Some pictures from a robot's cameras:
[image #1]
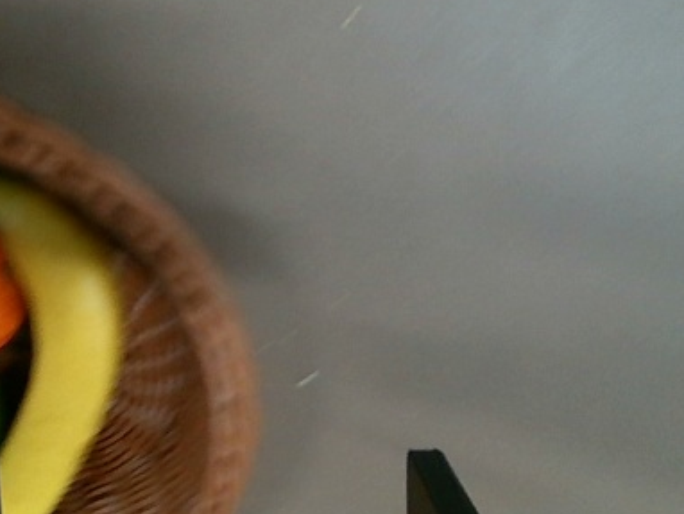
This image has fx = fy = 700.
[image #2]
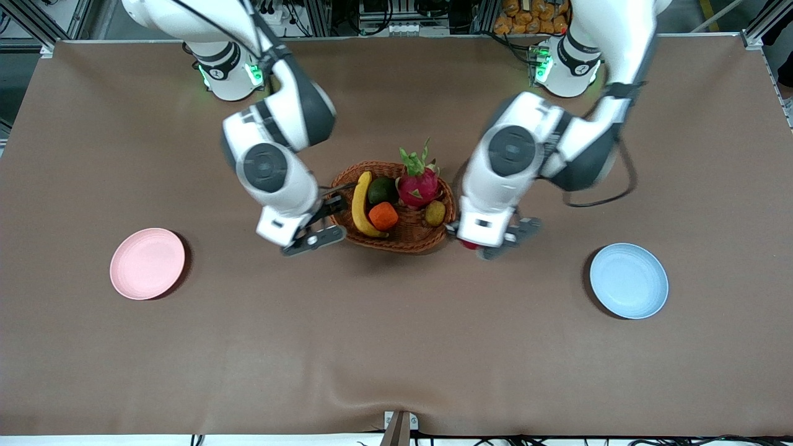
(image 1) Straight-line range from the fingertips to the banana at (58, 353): 0.144 meters.
